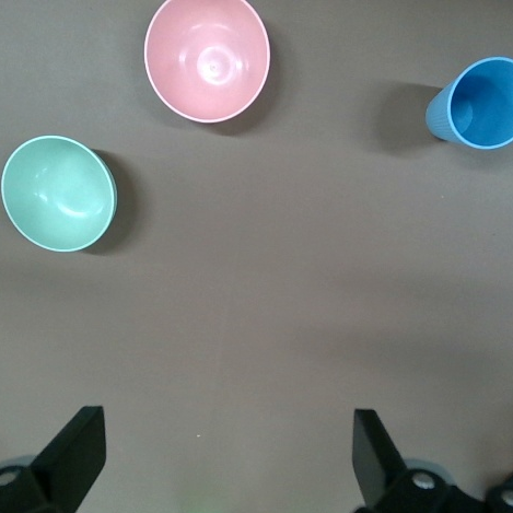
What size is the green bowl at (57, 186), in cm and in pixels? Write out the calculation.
Real span ≈ 12.9 cm
Opposite edges: (19, 231), (95, 156)
Span in pixels = √((95 - 19)² + (231 - 156)²) = 107 px
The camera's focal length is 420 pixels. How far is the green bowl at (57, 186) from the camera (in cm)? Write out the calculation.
Depth = focal length × real span / span in pixels = 420 × 12.9 / 107 = 50.6 cm
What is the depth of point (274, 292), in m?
0.56
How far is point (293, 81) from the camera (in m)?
0.50
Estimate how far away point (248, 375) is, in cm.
59.4
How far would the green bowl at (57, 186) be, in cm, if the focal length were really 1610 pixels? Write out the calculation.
Depth = focal length × real span / span in pixels = 1610 × 12.9 / 107 = 194.1 cm
